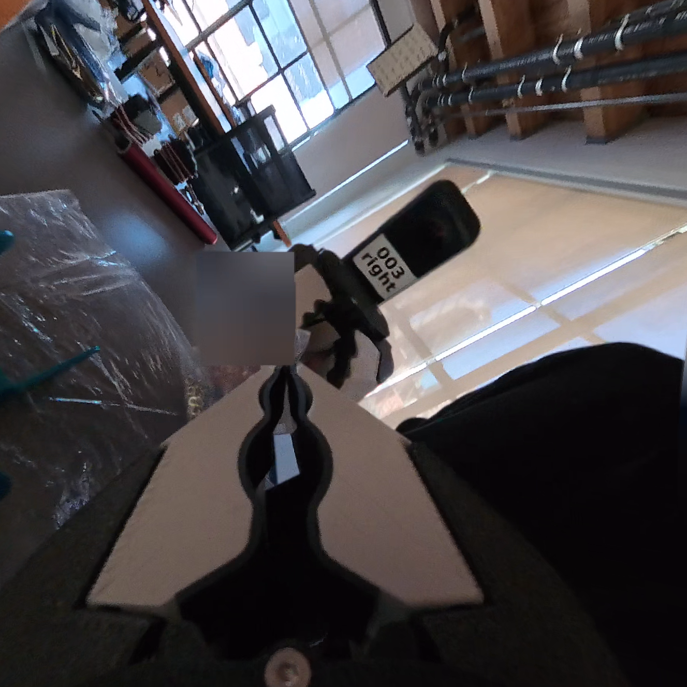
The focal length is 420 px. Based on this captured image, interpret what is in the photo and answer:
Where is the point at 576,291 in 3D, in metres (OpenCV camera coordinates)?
(1.327, -0.252, 2.700)

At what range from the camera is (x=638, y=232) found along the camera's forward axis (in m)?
2.80

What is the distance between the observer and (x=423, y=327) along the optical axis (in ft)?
10.59

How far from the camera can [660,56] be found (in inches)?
107.18

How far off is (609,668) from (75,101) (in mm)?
500

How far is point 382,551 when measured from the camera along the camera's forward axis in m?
0.07

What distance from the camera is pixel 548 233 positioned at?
129.69 inches

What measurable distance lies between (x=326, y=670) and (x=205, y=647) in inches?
0.69

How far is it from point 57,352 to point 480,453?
0.960ft

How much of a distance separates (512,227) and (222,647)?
3.83 m

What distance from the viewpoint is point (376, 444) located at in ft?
0.31

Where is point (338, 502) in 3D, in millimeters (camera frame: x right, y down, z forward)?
(-1, 32, 77)

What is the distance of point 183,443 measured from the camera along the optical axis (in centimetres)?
8.9

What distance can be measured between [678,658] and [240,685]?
0.25 m

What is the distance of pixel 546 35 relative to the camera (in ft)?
13.83

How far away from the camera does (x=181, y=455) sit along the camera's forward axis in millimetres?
85

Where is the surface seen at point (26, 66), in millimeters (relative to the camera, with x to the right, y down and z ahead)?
(-242, -204, 321)
